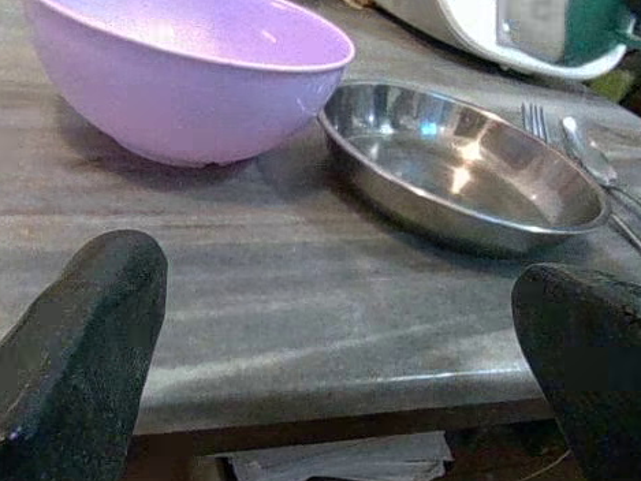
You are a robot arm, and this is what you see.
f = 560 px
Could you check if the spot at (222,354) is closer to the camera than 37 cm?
yes
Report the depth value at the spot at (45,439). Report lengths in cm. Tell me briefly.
5.7 cm, roughly.
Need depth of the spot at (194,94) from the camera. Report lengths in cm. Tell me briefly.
The spot at (194,94) sits about 19.7 cm away.
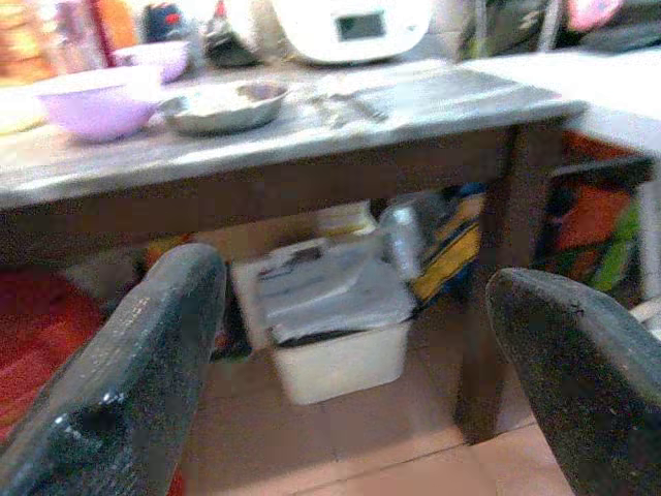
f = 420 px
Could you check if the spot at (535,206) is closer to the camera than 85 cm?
yes
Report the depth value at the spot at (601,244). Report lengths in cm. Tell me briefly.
101.5 cm, roughly.
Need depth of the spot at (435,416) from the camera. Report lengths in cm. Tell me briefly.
The spot at (435,416) sits about 95.4 cm away.
